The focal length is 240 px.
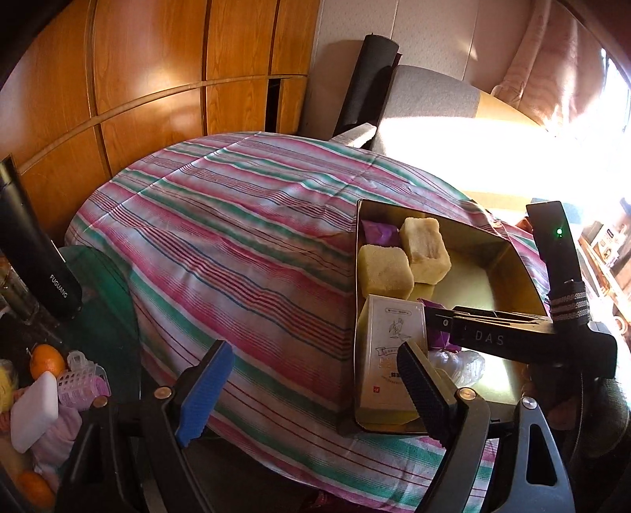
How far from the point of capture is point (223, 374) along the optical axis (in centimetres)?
9.7

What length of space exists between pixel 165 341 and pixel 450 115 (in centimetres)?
112.5

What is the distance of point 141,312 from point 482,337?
0.307m

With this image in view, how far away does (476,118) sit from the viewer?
2.157 ft

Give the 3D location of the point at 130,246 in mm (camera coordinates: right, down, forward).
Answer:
(-251, -41, 261)

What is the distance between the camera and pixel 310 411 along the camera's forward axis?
0.584ft

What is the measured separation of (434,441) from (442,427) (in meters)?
0.155

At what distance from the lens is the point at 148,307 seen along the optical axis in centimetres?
21.7

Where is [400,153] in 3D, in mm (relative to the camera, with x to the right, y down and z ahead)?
(369, -525, 893)

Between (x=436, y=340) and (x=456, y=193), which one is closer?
(x=436, y=340)

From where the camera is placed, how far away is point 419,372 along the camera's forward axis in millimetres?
84

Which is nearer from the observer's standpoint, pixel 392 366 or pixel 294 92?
pixel 392 366

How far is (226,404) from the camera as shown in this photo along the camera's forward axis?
0.573 feet

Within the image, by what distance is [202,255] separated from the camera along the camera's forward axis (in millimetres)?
276

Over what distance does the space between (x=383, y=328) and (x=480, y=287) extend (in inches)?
9.08

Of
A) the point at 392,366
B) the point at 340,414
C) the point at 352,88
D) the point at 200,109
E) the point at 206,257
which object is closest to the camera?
the point at 392,366

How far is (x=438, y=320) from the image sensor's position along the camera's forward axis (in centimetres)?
17.8

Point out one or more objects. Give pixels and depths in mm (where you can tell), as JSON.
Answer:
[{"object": "white block", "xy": [32, 403]}, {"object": "tray", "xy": [513, 253], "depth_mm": 290}, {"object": "black flask", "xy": [36, 253]}, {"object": "striped tablecloth", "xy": [237, 237], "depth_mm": 305}]
